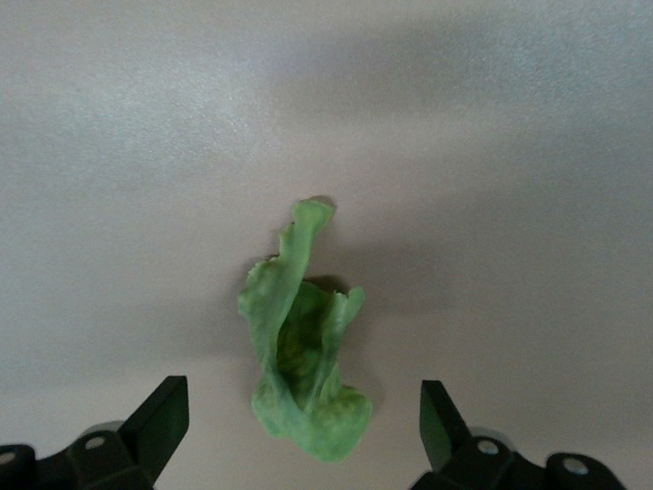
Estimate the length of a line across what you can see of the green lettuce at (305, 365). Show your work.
Actual size ≈ 12.0 cm
Opposite edges: (295, 205), (311, 455)
Size in the image = √((311 - 295)² + (455 - 205)²) = 251 px
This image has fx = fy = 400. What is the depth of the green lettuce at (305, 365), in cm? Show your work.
Depth = focal length · actual size / size in the image = 400 · 12.0 / 251 = 19.1 cm
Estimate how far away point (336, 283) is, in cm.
19.8
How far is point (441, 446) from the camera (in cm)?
12.2
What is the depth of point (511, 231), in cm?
18.6
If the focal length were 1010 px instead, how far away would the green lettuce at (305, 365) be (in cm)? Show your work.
Depth = focal length · actual size / size in the image = 1010 · 12.0 / 251 = 48.3 cm
